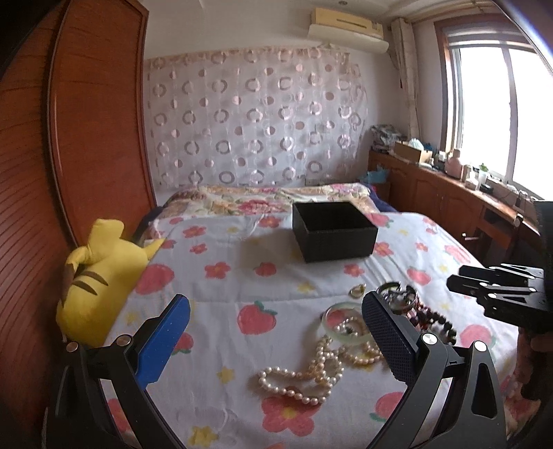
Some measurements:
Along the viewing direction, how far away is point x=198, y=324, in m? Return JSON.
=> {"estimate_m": 0.237}
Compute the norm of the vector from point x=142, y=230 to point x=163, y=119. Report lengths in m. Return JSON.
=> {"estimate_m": 1.446}
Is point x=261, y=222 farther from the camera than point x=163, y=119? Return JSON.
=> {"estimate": false}
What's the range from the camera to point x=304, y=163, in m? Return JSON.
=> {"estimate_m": 2.153}
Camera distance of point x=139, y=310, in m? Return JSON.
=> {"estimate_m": 0.245}
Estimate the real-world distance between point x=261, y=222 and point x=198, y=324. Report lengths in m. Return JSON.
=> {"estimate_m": 0.284}
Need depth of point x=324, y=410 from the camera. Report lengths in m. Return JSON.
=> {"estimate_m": 0.144}
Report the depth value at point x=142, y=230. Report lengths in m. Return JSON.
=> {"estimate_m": 0.933}
